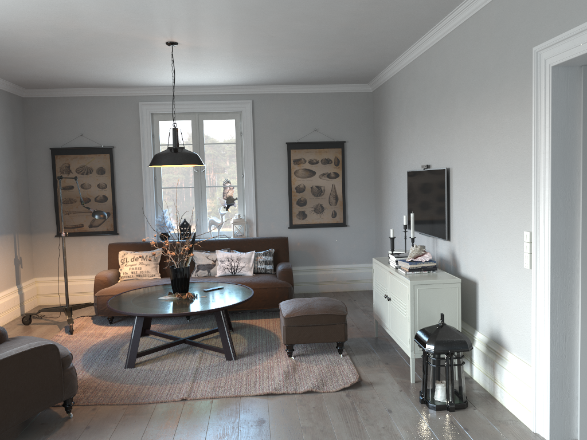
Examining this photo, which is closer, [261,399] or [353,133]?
[261,399]

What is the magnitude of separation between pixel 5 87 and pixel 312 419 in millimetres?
5176

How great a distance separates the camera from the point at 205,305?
4.25m

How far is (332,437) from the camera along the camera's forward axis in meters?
2.96

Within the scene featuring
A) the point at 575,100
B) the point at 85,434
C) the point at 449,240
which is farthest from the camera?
the point at 449,240

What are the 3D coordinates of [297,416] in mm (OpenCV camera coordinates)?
(27, 1275, 3237)

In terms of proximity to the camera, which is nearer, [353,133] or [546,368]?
[546,368]

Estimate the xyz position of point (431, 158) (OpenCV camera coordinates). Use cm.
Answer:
(125, -52, 460)

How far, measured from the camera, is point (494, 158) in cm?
340

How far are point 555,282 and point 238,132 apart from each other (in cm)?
468

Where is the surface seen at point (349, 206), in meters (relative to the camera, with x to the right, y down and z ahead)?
(0.76, -0.14, 6.81)

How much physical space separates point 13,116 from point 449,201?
16.9 feet

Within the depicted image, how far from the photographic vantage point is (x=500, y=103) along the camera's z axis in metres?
3.30

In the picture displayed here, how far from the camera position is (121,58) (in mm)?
4954

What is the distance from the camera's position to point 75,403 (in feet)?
11.5

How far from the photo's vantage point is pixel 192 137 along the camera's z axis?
21.8 ft

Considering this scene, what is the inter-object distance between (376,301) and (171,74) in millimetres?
3362

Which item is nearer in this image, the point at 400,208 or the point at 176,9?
the point at 176,9

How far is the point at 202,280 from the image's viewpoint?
18.3 feet

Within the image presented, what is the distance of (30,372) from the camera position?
3.03 m

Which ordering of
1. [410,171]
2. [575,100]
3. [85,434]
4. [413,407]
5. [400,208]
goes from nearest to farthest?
[575,100]
[85,434]
[413,407]
[410,171]
[400,208]

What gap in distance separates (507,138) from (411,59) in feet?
6.89

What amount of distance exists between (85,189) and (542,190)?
17.9 feet
